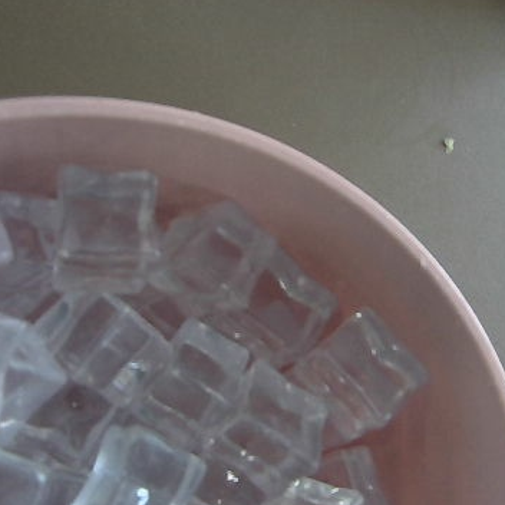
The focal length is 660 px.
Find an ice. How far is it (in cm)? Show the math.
Pixel: (108, 251)
Endpoints: (105, 291), (110, 172)
Apparent size = √((110 − 105)² + (291 − 172)²) = 119 px
Real size ≈ 2.9 cm
Depth = focal length × real size / apparent size = 660 × 2.9 / 119 = 16.1 cm
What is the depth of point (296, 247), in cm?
17.0
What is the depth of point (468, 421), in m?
0.160
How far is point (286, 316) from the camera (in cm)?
17.7
